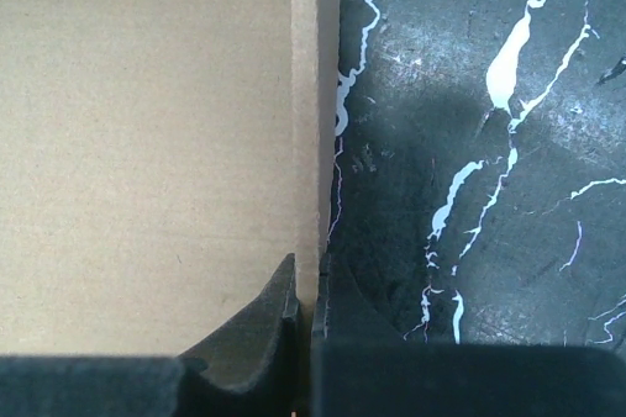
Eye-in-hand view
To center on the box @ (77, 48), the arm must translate left.
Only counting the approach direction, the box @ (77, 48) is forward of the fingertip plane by 6.3 cm.
